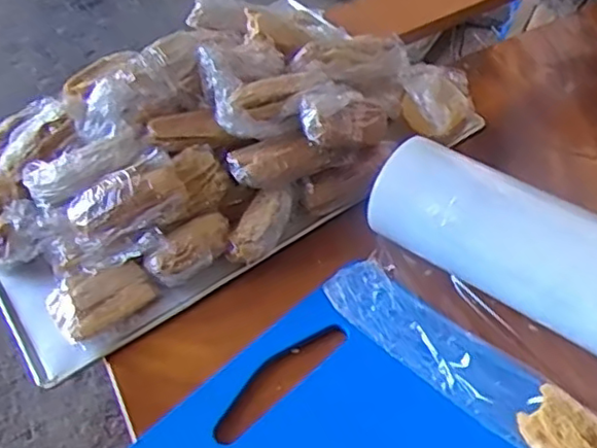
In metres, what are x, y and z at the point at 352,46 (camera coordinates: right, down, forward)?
(0.048, -0.157, 0.587)

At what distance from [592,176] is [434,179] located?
18.1 cm

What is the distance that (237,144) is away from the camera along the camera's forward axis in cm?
54.0

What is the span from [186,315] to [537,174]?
1.042ft

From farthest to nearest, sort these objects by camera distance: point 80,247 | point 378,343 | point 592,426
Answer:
point 80,247 > point 378,343 > point 592,426

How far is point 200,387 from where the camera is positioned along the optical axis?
45.8 centimetres

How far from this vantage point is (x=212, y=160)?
0.537 meters

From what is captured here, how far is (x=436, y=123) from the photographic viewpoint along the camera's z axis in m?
0.593

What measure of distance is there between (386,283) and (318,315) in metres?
0.056

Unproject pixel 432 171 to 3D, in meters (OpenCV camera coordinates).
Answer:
(0.096, -0.038, 0.476)

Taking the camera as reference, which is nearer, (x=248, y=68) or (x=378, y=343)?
(x=378, y=343)

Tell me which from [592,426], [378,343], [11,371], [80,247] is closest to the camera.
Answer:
[592,426]

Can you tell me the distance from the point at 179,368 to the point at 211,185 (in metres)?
0.147

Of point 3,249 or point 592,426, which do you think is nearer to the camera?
point 592,426

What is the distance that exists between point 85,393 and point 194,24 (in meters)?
0.942

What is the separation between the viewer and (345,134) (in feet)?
1.740

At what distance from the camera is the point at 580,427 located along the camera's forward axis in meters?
0.396

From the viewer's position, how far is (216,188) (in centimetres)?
53.5

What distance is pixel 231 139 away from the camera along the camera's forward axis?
54.3 centimetres

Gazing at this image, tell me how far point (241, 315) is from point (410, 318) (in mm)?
130

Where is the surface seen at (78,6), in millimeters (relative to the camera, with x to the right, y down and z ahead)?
(-701, -693, 2074)

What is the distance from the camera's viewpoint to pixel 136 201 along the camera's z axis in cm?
49.9
